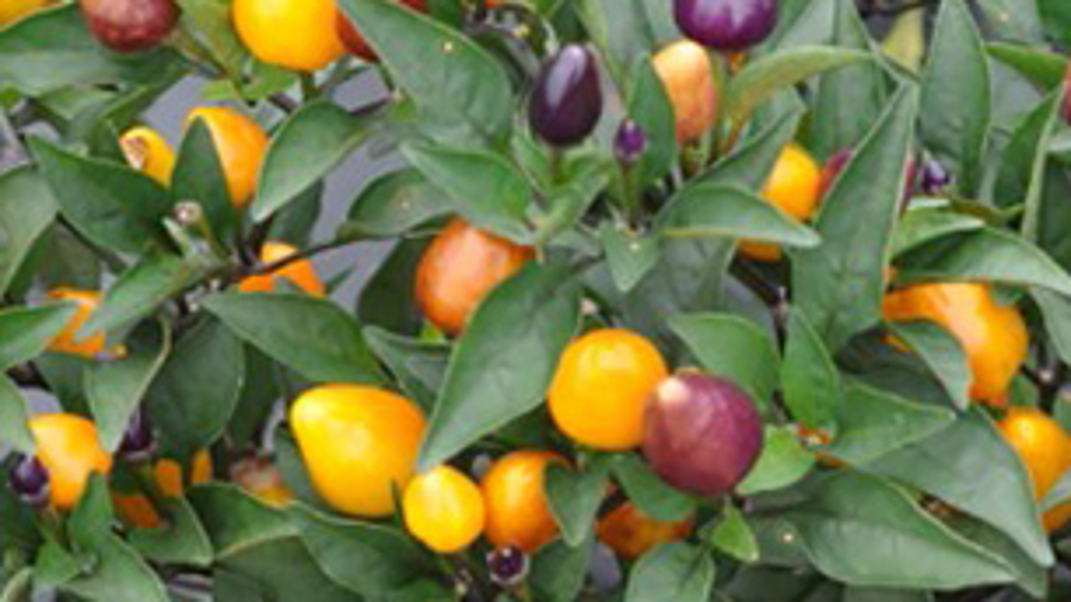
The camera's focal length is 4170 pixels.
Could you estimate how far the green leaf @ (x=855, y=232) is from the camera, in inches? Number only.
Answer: 24
